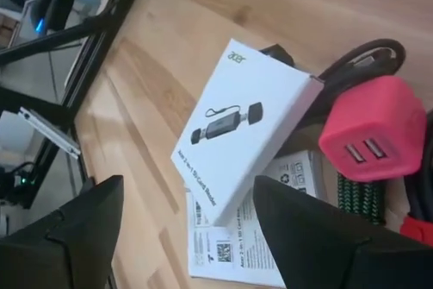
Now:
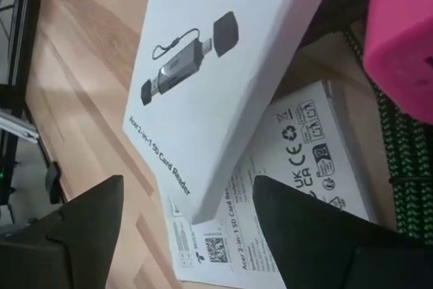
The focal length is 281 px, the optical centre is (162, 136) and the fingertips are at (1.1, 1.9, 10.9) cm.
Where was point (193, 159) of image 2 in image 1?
[221, 183]
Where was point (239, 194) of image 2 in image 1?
[247, 214]
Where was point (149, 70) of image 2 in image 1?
[201, 122]
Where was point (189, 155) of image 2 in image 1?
[219, 180]
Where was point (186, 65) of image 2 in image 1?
[228, 125]
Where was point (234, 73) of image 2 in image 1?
[257, 135]
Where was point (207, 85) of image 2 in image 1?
[239, 140]
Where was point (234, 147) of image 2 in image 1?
[249, 179]
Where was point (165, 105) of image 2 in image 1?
[209, 147]
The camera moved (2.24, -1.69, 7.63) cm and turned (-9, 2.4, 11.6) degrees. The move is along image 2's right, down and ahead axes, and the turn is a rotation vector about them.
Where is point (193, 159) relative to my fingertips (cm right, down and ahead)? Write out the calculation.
In image 1: (221, 183)
Lens distortion: small
Corrected for the turn = (221, 183) rotated by (9, -2.4, -11.6) degrees = (212, 127)
Shift in y = 127 - 159 = -32 px
Pixels from centre = 127 - 136 = -9 px
Depth = (focal length * move down - pixels from centre * move ahead) / shift = (281 * (-1.69) - (-9) * 7.63) / (-32) = (-474.89 - (-68.67)) / (-32) = -406.22 / (-32) = 12.7 cm
Right of the camera = (x - centre x) * depth / focal length = (193 - 162) * 12.7 / 281 = 1.4 cm
Down from the camera = (y - centre y) * depth / focal length = (159 - 136) * 12.7 / 281 = 1.0 cm
Offset = (right, down, depth) - fingertips = (1.4, 1.0, 12.7) - (1.1, 1.9, 10.9) = (0.3, -0.9, 1.8) cm
Between the fingers? no
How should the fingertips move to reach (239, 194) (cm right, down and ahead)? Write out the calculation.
In image 1: (247, 214)
Lens distortion: small
Corrected for the turn = (247, 214) rotated by (9, -2.4, -11.6) degrees = (241, 151)
Shift in y = 151 - 194 = -43 px
Pixels from centre = 151 - 136 = 15 px
Depth = (focal length * move down - pixels from centre * move ahead) / shift = (281 * (-1.69) - 15 * 7.63) / (-43) = (-474.89 - 114.45) / (-43) = -589.34 / (-43) = 13.7 cm
Right of the camera = (x - centre x) * depth / focal length = (239 - 162) * 13.7 / 281 = 3.8 cm
Down from the camera = (y - centre y) * depth / focal length = (194 - 136) * 13.7 / 281 = 2.8 cm
Offset = (right, down, depth) - fingertips = (3.8, 2.8, 13.7) - (1.1, 1.9, 10.9) = (2.7, 0.9, 2.8) cm
Between the fingers? no
